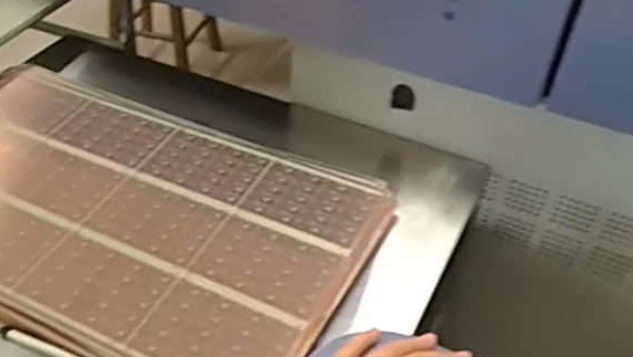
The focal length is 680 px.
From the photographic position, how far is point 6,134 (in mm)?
842

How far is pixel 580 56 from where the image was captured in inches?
28.37

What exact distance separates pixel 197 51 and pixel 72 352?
166.8cm

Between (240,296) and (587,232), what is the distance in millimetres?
485

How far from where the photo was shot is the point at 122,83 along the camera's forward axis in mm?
1067

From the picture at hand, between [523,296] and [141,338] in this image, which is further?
[523,296]

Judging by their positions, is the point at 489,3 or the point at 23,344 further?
the point at 489,3

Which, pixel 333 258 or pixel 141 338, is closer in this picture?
pixel 141 338

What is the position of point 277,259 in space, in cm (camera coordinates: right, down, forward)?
(-4.2, 8.6, 72.5)

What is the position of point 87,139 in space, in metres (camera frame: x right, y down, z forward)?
(-0.296, -0.050, 0.858)

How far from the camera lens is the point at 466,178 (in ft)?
3.02

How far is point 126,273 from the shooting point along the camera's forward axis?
69.0 centimetres

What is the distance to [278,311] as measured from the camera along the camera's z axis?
670 millimetres

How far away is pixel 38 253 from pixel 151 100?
41.9 cm

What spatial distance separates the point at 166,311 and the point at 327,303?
160mm

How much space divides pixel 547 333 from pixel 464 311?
0.382 ft

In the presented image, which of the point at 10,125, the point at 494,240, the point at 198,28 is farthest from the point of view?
the point at 198,28

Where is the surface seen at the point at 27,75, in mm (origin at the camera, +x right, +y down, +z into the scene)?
(-418, -149, 949)

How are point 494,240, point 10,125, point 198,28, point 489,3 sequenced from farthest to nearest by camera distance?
point 198,28 > point 494,240 > point 10,125 > point 489,3

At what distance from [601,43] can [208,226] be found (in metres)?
0.44

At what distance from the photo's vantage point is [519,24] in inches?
28.59

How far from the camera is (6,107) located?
904mm

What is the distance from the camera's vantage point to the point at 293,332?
0.65 m
